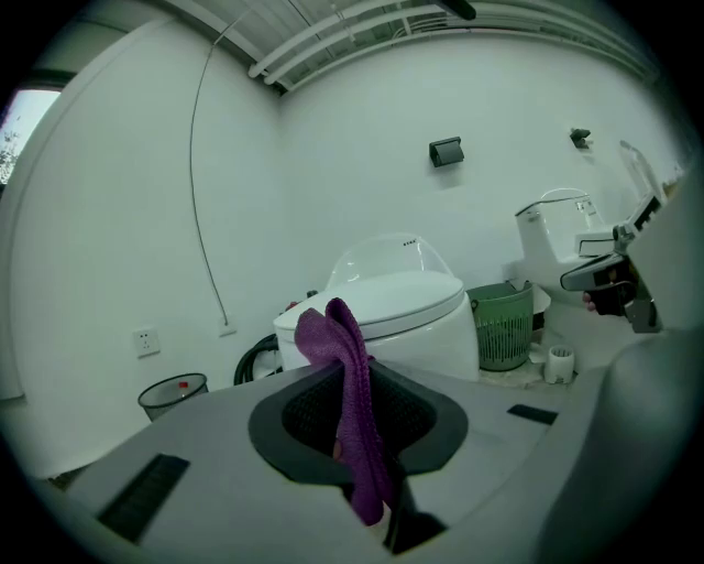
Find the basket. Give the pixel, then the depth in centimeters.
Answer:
(503, 326), 49.0 centimeters

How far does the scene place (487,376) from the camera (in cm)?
50.8

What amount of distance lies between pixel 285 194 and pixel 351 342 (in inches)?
53.57

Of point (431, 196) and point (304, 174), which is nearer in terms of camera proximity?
point (431, 196)

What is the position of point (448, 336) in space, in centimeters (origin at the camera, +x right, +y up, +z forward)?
(11.1, -6.6, 17.2)

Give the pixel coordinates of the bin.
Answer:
(173,394)

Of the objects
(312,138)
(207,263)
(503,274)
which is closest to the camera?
(207,263)

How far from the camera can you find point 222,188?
26.87 inches

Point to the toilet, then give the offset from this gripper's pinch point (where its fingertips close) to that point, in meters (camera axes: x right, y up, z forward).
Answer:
(385, 314), offset (0.024, 0.020, 0.047)

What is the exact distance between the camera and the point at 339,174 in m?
1.036

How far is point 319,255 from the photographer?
1124mm

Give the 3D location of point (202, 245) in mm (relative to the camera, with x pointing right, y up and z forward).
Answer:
(-662, 154, 583)

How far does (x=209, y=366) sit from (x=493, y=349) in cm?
114.7

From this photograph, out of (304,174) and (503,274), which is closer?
(503,274)

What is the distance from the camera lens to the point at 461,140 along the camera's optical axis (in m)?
0.730

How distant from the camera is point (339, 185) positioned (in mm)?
1041

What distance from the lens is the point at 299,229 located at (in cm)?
117.5

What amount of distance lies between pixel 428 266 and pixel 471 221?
1.777ft

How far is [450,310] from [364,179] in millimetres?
1049

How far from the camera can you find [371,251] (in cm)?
65.2
